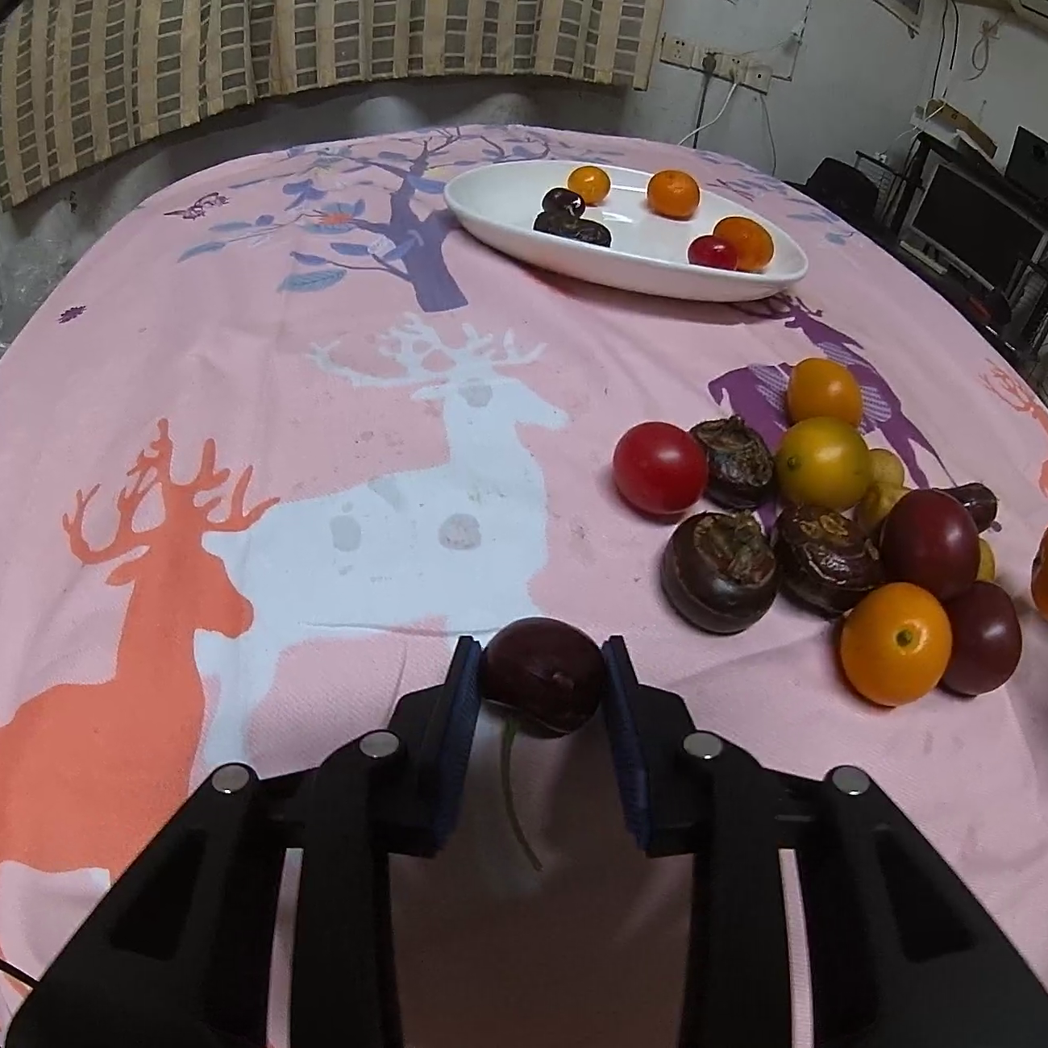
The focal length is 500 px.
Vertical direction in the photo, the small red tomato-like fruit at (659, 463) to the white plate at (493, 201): up.
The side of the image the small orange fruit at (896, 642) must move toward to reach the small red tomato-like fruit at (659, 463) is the left.
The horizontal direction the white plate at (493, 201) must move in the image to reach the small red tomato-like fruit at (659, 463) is right.
